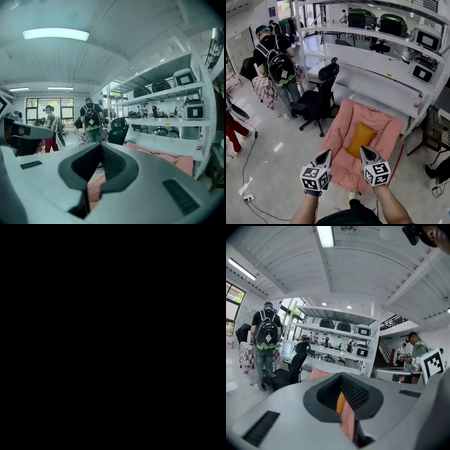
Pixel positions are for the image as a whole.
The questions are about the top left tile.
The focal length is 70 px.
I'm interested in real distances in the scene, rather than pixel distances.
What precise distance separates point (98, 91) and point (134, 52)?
2.819m

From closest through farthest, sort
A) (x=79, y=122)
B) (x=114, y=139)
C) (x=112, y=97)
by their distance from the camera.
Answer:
(x=114, y=139) → (x=79, y=122) → (x=112, y=97)

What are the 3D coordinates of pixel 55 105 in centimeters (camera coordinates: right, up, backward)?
(-395.6, 47.2, -364.6)

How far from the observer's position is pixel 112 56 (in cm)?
164.9

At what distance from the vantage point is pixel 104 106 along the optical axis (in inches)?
232.18

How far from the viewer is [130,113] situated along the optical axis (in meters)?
3.438

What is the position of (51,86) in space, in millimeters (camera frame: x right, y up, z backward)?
(-2648, 1122, -2045)

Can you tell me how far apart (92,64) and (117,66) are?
0.909 meters

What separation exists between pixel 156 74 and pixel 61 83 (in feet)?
12.949

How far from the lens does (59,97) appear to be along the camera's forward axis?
3.725m

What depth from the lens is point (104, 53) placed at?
148.4cm

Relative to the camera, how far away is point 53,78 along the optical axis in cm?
194.2

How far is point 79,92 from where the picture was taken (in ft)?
14.508

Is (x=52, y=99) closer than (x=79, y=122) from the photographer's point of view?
No

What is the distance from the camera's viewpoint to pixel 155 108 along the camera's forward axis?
2711mm

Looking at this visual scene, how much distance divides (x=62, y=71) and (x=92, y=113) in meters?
2.174

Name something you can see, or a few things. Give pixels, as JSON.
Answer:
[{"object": "pink chair", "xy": [167, 157]}]

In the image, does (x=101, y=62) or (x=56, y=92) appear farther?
(x=56, y=92)
